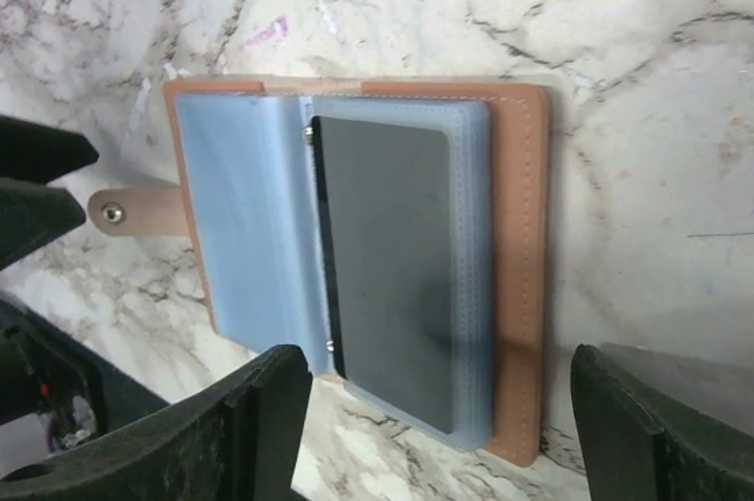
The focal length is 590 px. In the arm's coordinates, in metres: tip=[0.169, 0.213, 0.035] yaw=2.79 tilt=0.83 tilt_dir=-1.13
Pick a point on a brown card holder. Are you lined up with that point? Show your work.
Brown card holder: at (516, 101)
Going straight down, the gripper lands at: (457, 345)
Gap right in the image ≈ 0.013 m
Gap up in the image ≈ 0.061 m
Image right, in the arm's axes = (cos(yaw), sin(yaw)) = (cos(2.79), sin(2.79)) = (-0.939, 0.344)
Image up, in the arm's axes = (-sin(yaw), cos(yaw)) = (-0.344, -0.939)
Move = gap right · image right + gap up · image up = 0.013 · (-0.939, 0.344) + 0.061 · (-0.344, -0.939) = (-0.033, -0.053) m
Goal = tip + move = (0.169, 0.213) + (-0.033, -0.053) = (0.136, 0.160) m
Length of the move = √((-0.033)² + (-0.053)²) = 0.062 m
Lined up (within 0.02 m)? 0.062 ≥ 0.02, so no
